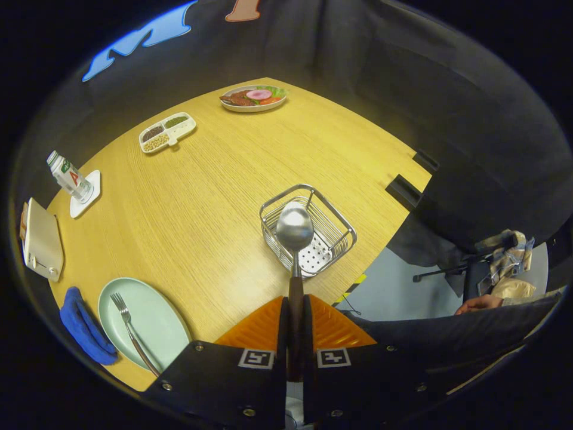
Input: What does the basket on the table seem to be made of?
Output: Shiny metal wire
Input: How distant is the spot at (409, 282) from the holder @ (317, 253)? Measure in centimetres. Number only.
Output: 116.7
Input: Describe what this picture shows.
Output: A gripper with orange fingers holds a spoon above a wooden table that has a wire basket, a plate with a fork, a blue cloth and some other dishes on it.
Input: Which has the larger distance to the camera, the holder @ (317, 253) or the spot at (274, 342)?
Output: holder @ (317, 253)
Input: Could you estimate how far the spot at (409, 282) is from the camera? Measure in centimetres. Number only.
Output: 101.8
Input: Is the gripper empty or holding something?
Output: Holding something
